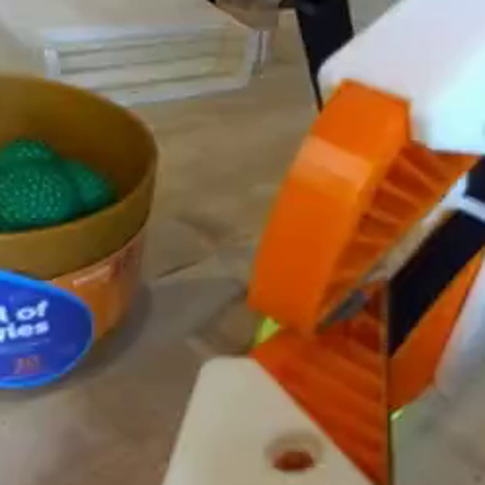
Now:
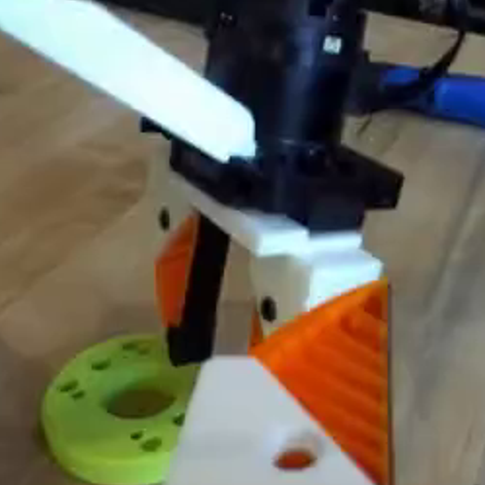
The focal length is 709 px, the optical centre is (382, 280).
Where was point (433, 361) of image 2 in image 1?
out of view
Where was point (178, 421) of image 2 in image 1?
hidden
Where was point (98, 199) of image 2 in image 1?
hidden
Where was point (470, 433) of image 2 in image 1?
out of view
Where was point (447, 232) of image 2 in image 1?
out of view
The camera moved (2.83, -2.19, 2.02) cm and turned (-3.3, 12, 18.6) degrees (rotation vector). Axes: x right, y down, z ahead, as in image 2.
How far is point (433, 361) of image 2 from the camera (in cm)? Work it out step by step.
In image 1: out of view, so can't triangulate
Depth ≈ 41.5 cm
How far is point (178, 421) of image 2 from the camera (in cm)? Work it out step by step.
In image 1: hidden, so can't triangulate
Depth ≈ 33.8 cm
